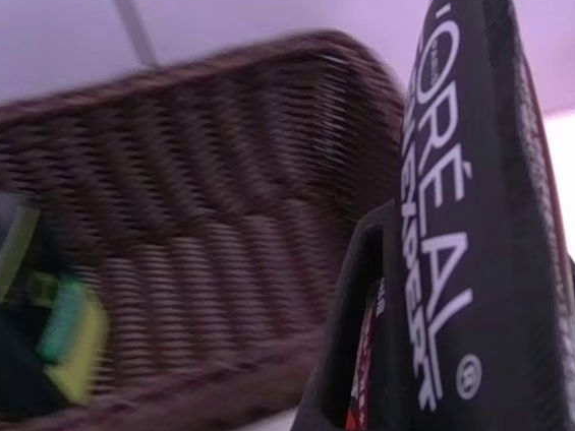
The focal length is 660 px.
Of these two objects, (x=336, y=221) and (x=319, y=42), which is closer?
(x=319, y=42)

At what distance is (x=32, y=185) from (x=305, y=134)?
0.490ft

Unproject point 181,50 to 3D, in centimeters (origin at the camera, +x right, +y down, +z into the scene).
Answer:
(-5.3, -8.7, 36.4)

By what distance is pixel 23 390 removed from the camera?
30.4cm

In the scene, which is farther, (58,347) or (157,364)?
(157,364)

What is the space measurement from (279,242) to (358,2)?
144mm

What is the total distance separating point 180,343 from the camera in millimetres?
368

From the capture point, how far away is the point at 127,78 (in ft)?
1.19

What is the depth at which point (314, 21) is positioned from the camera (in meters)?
0.37

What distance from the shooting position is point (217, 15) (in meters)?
0.36

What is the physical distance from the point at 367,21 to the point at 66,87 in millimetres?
164

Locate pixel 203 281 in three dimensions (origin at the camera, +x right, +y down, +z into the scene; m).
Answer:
(-0.047, 0.038, 0.391)

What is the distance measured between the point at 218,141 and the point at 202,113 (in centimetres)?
2.0

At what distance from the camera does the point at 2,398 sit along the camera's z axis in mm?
309

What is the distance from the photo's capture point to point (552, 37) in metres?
0.40

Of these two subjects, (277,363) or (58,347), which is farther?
(58,347)

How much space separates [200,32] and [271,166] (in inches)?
3.34

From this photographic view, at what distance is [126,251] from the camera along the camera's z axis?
0.41m

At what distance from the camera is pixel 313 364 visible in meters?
0.24

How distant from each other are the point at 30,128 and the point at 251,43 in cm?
12.1

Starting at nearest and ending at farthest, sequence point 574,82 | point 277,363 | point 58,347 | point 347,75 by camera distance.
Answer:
1. point 277,363
2. point 58,347
3. point 347,75
4. point 574,82

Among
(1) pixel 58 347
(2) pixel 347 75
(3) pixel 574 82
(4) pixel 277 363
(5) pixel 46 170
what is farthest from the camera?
(3) pixel 574 82

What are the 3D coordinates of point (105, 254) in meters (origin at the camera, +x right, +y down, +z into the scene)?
(-0.105, 0.024, 0.410)
